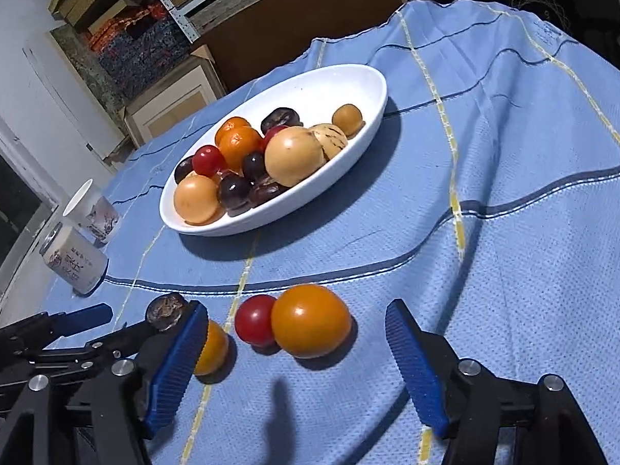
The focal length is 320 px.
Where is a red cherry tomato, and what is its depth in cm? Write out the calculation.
Position in the image: (256, 319)
Edge pixels: (254, 347), (256, 295)
Size in pixels = sqrt((256 - 254)**2 + (347 - 295)**2) = 52 px
Physical size ~ 2.9 cm
Distance = focal length * physical size / size in pixels = 320 * 2.9 / 52 = 17.8 cm
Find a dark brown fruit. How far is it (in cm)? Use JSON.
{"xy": [165, 310], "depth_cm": 21.0}
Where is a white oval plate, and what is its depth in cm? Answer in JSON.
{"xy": [367, 91], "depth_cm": 28.4}
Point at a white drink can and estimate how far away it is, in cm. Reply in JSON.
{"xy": [73, 262], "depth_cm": 32.2}
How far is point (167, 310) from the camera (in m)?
0.21
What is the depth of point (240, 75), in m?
1.27
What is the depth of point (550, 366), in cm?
9.1
